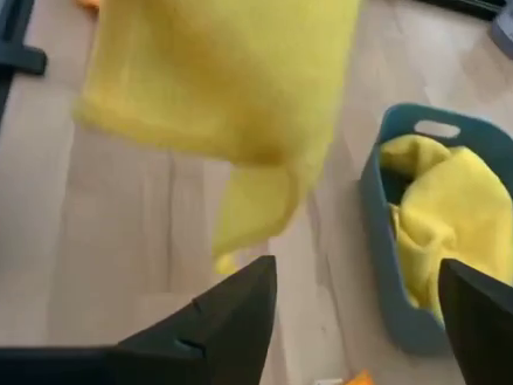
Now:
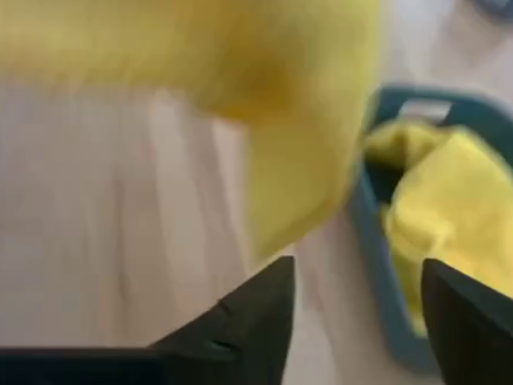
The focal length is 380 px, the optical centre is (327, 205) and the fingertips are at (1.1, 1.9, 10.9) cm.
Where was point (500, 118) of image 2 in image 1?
[503, 142]
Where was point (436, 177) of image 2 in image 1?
[442, 185]
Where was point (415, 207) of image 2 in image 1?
[420, 209]
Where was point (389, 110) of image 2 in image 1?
[404, 127]
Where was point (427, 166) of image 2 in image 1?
[434, 176]
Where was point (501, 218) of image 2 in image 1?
[495, 226]
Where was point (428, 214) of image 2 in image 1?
[431, 217]
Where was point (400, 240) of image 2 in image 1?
[403, 236]
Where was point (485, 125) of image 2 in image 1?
[490, 148]
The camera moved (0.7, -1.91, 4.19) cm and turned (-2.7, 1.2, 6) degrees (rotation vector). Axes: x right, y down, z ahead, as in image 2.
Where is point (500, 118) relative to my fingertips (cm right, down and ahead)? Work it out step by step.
In image 1: (503, 142)
Lens distortion: small
With the camera's turn undone = (503, 142) rotated by (2.7, -1.2, -6) degrees = (487, 106)
Parallax in x = 487 − 500 = -13 px
Pixels from centre = 487 − 327 = 160 px
Depth = (focal length × move right − pixels from centre × move ahead) ÷ parallax = (380 × 0.7 − 160 × 4.19) ÷ (-13) = (266 − 670.4) ÷ (-13) = -404.4 ÷ (-13) = 31.1 cm
Right of the camera = (x − centre x) × depth ÷ focal length = (500 − 327) × 31.1 ÷ 380 = 14.2 cm
Down from the camera = (y − centre y) × depth ÷ focal length = (118 − 205) × 31.1 ÷ 380 = -7.1 cm
Offset = (right, down, depth) − fingertips = (14.2, -7.1, 31.1) − (1.1, 1.9, 10.9) = (13.1, -9.0, 20.2) cm
Between the fingers? no
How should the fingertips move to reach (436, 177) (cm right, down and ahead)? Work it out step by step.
In image 1: (442, 185)
Lens distortion: small
With the camera's turn undone = (442, 185) rotated by (2.7, -1.2, -6) degrees = (430, 156)
Parallax in y = 156 − 177 = -21 px
Pixels from centre = 156 − 205 = -49 px
Depth = (focal length × move down − pixels from centre × move ahead) ÷ parallax = (380 × (-1.91) − (-49) × 4.19) ÷ (-21) = (-725.8 − (-205.31)) ÷ (-21) = -520.49 ÷ (-21) = 24.8 cm
Right of the camera = (x − centre x) × depth ÷ focal length = (436 − 327) × 24.8 ÷ 380 = 7.1 cm
Down from the camera = (y − centre y) × depth ÷ focal length = (177 − 205) × 24.8 ÷ 380 = -1.8 cm
Offset = (right, down, depth) − fingertips = (7.1, -1.8, 24.8) − (1.1, 1.9, 10.9) = (6.0, -3.7, 13.9) cm
Between the fingers? no
